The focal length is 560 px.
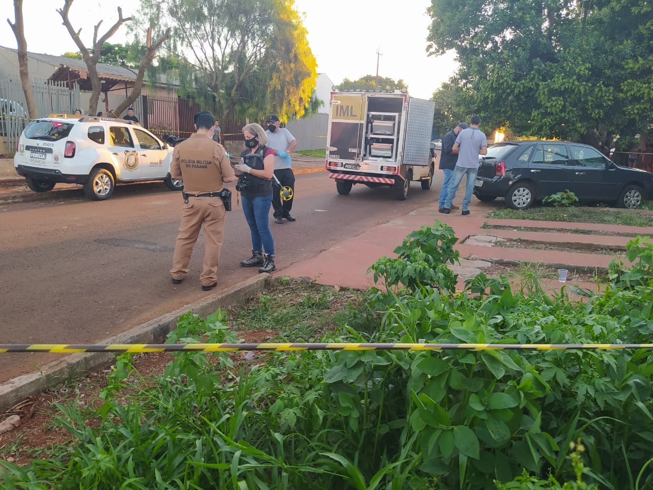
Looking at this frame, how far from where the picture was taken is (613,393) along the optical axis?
2.41m

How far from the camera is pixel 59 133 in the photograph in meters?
11.9

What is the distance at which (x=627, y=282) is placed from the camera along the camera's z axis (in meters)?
3.92

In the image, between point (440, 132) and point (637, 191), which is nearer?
point (637, 191)

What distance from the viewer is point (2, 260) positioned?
684 cm

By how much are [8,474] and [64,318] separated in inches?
107

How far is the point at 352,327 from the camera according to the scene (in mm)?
4181

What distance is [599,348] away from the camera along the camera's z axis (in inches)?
101

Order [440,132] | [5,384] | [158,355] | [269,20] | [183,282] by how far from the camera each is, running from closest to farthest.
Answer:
[5,384], [158,355], [183,282], [269,20], [440,132]

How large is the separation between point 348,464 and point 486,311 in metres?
1.27

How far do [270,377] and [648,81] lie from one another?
16665 millimetres

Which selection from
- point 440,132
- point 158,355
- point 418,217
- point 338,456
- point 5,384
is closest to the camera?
point 338,456

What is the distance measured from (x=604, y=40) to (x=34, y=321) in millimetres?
16994

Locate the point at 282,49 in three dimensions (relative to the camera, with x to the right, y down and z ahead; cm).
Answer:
(-209, -917, 2630)

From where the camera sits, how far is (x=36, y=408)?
133 inches

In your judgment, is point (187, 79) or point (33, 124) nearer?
point (33, 124)

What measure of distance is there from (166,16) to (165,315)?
2369 cm

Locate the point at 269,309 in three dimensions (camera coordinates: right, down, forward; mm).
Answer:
(-538, 605, 5280)

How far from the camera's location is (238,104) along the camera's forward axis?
26870 mm

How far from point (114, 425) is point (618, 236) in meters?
9.10

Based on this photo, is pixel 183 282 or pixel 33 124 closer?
pixel 183 282

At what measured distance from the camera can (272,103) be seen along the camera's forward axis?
1047 inches

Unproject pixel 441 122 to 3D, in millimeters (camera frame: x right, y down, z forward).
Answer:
(11574, -12348, 56590)
